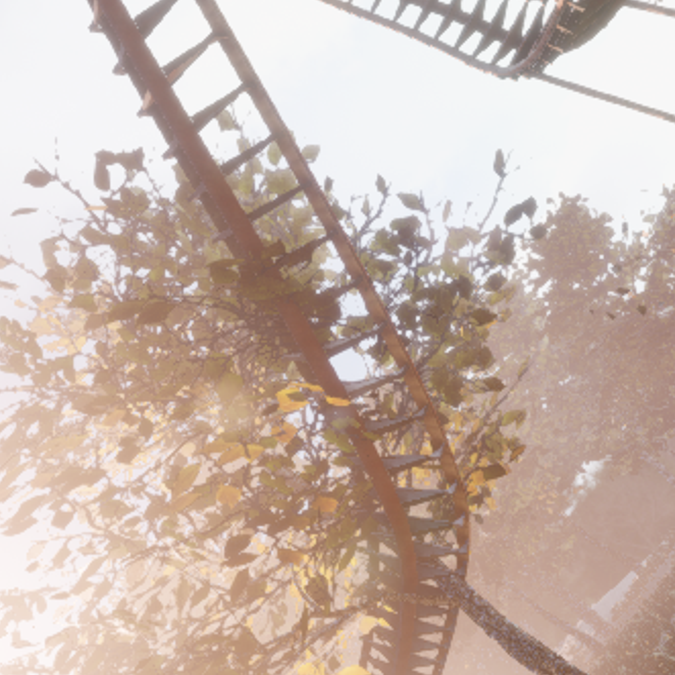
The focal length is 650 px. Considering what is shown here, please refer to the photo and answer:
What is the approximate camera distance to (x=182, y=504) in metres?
10.2

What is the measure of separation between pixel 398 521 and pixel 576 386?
68.1 metres

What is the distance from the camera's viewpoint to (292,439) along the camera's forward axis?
12251mm

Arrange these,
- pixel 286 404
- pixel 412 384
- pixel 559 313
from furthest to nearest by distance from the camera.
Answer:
1. pixel 559 313
2. pixel 412 384
3. pixel 286 404

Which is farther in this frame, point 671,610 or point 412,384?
point 671,610

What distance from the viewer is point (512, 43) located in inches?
735

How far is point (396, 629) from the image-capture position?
54.0 feet

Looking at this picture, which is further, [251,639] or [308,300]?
[251,639]

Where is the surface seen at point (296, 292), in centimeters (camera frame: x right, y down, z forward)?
(-71, -76, 1100)

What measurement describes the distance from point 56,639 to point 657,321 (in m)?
57.2

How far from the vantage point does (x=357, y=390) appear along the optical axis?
11743 mm

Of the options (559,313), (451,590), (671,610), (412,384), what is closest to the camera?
(412,384)

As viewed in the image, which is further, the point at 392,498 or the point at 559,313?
the point at 559,313

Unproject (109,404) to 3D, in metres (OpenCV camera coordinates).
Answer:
(-4.50, 1.32, 12.72)

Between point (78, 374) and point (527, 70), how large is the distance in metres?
16.3

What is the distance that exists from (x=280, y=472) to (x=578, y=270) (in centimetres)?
5445

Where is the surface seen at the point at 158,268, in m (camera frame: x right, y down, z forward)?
(-3.43, -1.32, 12.31)

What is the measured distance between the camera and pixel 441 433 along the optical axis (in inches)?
488

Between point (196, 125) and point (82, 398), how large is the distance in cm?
732

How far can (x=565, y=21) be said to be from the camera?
16.3 m

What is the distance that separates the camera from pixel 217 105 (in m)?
10.5

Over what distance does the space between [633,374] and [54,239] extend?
60555 millimetres

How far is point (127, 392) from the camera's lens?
13.4 metres
